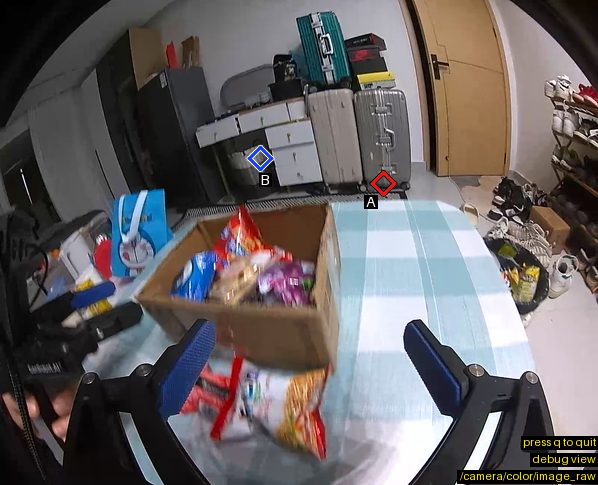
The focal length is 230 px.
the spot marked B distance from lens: 2.2 metres
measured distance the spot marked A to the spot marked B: 1.2 metres
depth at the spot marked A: 1.8 metres
